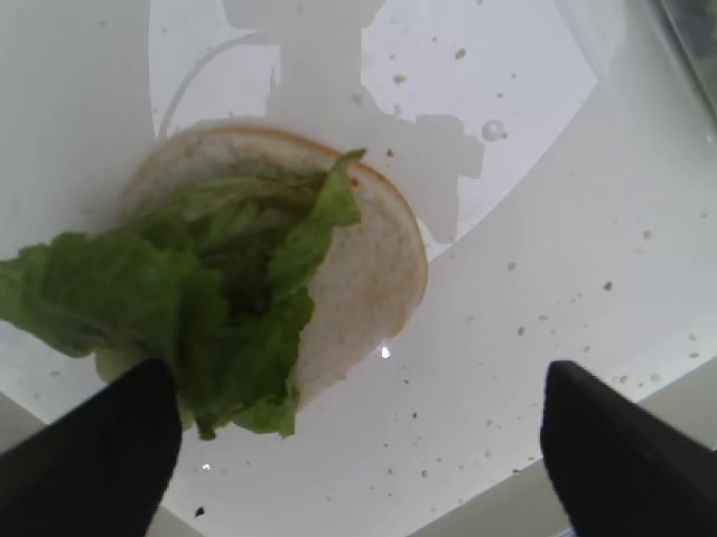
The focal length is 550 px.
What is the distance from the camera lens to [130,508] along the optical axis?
98mm

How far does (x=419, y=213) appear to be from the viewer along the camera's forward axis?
162 mm

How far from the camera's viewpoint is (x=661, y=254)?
0.174m

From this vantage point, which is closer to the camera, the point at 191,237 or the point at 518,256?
the point at 191,237

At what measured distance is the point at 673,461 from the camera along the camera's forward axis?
0.078 metres

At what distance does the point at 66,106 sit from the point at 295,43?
0.062m

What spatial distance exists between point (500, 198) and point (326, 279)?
0.186 feet

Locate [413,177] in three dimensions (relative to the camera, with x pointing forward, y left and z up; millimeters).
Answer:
(158, -15, 21)

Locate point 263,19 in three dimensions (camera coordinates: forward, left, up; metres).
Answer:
(0.138, 0.025, 0.058)

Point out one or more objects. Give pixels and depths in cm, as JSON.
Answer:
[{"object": "cream tray", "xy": [538, 224], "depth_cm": 16.7}, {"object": "ruffled green lettuce", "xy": [191, 302], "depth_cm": 11.1}]

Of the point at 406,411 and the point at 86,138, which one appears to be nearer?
the point at 86,138

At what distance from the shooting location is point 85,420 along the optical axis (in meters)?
0.090

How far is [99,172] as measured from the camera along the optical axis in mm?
151

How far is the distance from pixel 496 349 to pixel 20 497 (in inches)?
5.76

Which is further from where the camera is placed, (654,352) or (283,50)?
(654,352)

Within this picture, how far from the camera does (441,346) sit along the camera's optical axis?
0.183 meters

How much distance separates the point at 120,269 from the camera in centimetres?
10.6

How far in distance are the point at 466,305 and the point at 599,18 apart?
0.090m
